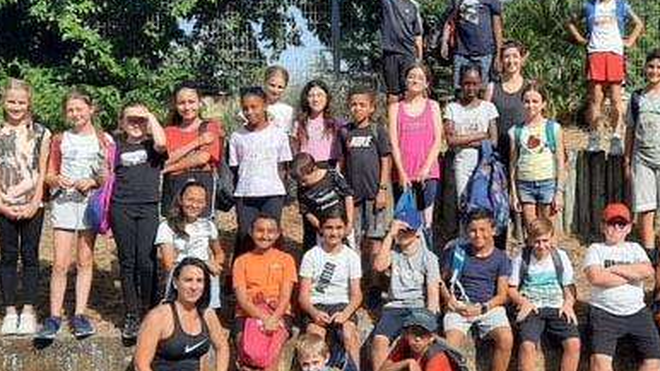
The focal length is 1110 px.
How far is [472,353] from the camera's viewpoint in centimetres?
737

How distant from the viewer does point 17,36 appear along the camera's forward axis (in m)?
11.8

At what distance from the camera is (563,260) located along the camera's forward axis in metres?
7.19

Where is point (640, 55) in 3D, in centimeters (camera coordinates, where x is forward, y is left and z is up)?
(1382, -395, 166)

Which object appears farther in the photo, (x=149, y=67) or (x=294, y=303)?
(x=149, y=67)

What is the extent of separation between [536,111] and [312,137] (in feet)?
5.39

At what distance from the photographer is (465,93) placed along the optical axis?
803 centimetres

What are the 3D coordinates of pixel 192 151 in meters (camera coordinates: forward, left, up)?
(7.92, 0.94, 0.24)

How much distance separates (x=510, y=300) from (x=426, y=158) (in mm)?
1344

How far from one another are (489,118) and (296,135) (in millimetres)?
1401

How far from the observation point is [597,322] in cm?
701

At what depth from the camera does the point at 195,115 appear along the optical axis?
26.4 feet

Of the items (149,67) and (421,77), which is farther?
(149,67)

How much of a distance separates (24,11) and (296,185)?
494cm

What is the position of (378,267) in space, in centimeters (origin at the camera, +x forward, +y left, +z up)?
(787, -35, -58)

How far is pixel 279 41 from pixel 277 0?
1.50 ft

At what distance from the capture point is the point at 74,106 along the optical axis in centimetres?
778

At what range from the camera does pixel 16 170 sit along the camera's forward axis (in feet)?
26.3

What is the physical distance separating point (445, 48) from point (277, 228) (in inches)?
120

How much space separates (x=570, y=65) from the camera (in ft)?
38.7

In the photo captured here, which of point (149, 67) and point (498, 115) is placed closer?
point (498, 115)
